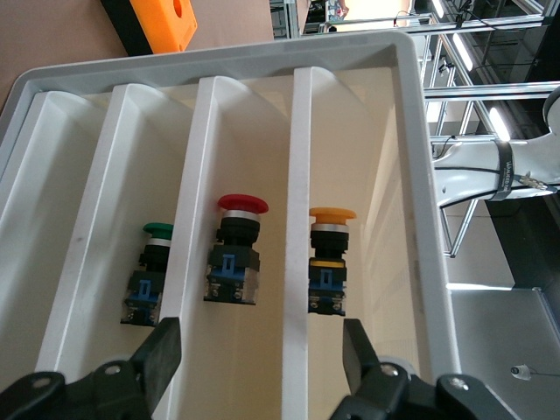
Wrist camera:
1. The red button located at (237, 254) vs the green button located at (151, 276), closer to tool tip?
The red button
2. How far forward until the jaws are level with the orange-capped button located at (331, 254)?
Approx. 3.6 in
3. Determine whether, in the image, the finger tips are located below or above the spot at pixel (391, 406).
Above
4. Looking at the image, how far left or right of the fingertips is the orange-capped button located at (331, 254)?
Right by 1.8 in
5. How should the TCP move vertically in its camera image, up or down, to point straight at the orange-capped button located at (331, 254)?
Up
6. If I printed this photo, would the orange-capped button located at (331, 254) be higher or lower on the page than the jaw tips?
Higher
